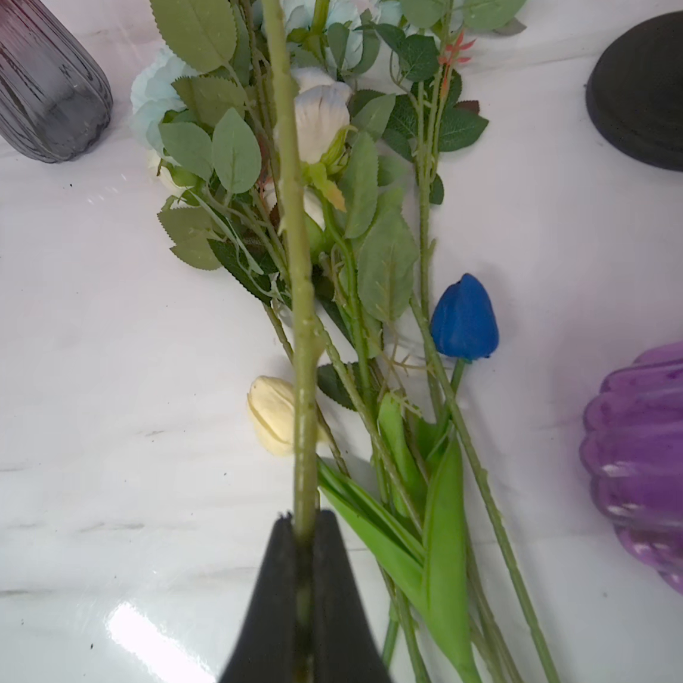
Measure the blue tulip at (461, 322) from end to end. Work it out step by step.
Actual size ≈ 3.9 cm
Opposite edges: (451, 285), (472, 359)
Size in pixels = sqrt((472 - 451)^2 + (359 - 285)^2) = 77 px
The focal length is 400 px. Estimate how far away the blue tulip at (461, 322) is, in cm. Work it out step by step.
Distance from the camera = focal length * actual size / size in pixels = 400 * 3.9 / 77 = 20.3 cm
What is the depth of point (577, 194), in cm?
25.4
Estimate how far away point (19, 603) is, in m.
0.249
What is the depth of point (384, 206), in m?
0.233
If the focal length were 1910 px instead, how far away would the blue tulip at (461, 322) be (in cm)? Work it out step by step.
Distance from the camera = focal length * actual size / size in pixels = 1910 * 3.9 / 77 = 96.7 cm
